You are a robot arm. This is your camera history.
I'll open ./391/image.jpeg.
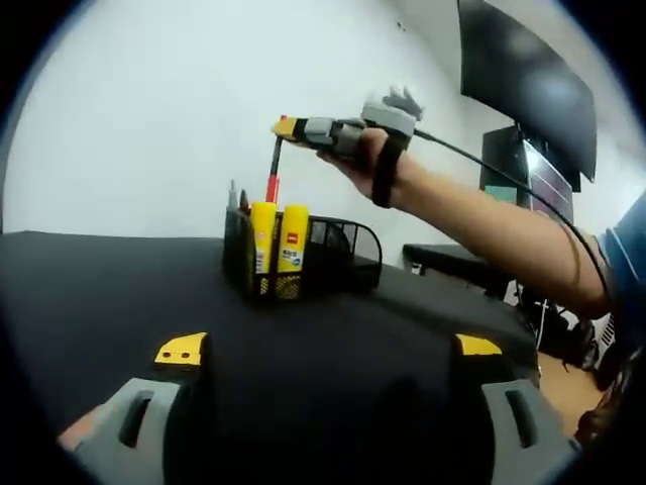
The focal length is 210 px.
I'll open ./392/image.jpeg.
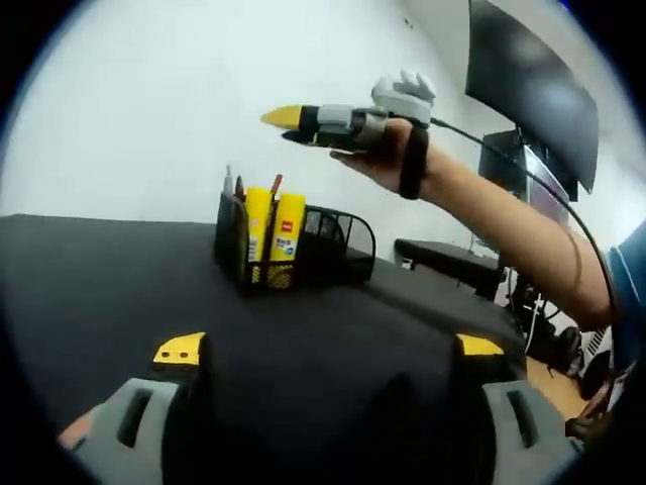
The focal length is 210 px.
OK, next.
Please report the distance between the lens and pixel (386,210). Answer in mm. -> 996
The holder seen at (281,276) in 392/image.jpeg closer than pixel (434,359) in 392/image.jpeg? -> No.
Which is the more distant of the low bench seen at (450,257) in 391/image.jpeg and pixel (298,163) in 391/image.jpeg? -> low bench seen at (450,257) in 391/image.jpeg
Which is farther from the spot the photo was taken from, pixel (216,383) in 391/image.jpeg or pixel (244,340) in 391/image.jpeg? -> pixel (244,340) in 391/image.jpeg
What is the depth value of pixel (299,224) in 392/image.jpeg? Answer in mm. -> 235
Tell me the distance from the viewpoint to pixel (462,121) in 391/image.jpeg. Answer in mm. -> 1392
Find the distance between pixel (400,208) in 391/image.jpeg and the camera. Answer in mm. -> 233
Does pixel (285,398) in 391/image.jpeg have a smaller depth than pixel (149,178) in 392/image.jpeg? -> Yes.
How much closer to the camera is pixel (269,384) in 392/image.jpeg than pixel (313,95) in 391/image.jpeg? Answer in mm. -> 496
